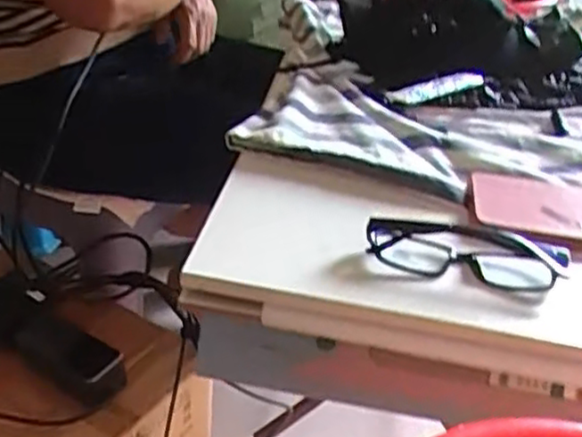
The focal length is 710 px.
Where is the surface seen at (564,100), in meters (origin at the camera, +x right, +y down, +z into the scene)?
(0.285, -0.123, 0.754)

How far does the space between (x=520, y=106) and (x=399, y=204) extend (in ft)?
0.862

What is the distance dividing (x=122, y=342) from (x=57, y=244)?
0.502m

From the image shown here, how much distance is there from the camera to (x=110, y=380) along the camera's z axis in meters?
0.796

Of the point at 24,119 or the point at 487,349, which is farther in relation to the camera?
the point at 24,119

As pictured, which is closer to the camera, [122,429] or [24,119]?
[122,429]

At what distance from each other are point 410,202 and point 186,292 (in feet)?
0.649

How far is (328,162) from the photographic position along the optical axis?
593 millimetres

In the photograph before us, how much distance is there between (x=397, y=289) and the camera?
18.86 inches

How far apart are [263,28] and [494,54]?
876mm

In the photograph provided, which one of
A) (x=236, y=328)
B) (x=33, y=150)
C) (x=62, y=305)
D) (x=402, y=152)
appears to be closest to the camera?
(x=236, y=328)

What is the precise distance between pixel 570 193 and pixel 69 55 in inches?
22.98

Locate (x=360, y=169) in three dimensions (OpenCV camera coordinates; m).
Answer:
(0.057, -0.041, 0.589)

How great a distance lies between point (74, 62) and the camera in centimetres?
85.4

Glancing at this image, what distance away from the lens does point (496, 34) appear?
2.782ft

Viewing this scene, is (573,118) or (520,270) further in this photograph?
(573,118)

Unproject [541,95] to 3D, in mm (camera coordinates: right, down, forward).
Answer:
(264, -129, 760)

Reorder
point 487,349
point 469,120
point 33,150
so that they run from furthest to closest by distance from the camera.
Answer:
point 33,150
point 469,120
point 487,349

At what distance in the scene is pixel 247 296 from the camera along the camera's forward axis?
46.2 cm

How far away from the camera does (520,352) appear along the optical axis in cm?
44.5

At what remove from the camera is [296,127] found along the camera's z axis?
61.5cm

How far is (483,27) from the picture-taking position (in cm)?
85.9
